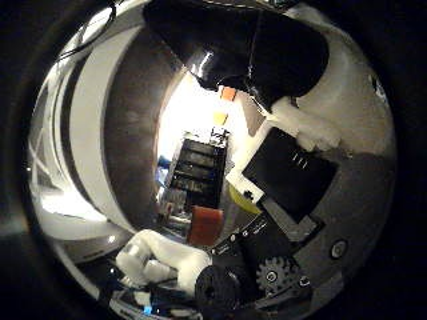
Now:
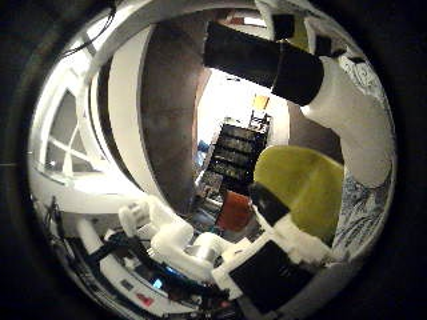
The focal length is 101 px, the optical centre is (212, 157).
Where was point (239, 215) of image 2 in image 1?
[209, 229]
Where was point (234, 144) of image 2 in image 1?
[196, 159]
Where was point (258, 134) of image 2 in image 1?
[218, 148]
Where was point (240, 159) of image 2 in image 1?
[203, 173]
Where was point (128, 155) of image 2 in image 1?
[85, 168]
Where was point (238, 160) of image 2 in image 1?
[200, 175]
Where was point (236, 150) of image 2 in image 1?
[198, 164]
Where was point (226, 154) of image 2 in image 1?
[188, 169]
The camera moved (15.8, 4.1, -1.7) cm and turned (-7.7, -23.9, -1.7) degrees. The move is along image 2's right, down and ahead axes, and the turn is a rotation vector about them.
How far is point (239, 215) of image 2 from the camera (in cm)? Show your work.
In image 1: (209, 229)
Lens distortion: too large to triangulate
Estimated depth ≈ 264.4 cm
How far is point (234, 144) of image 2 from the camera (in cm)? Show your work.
In image 1: (196, 159)
Lens distortion: small
Corrected for the turn = (196, 159) rotated by (7.7, 23.9, 1.7) degrees = (239, 145)
Parallax in x = 239 − 234 = 5 px, too small to triangulate
Estimated depth ≈ 382.5 cm
